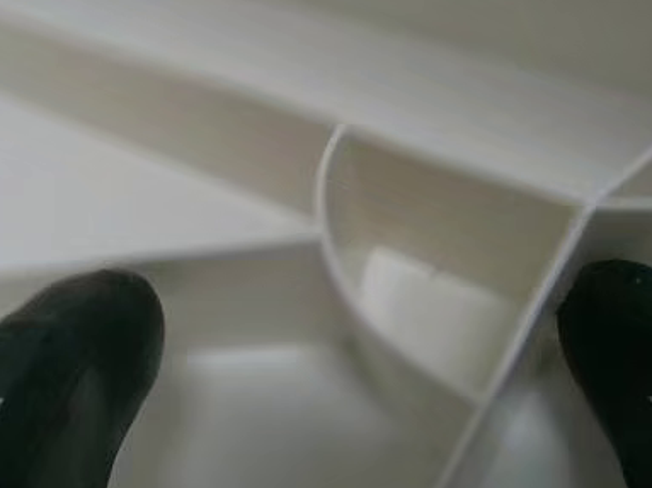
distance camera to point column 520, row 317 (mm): 101
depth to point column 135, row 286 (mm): 90
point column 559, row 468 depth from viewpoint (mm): 90
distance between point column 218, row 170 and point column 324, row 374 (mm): 56
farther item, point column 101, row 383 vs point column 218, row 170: point column 218, row 170
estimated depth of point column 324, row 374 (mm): 112
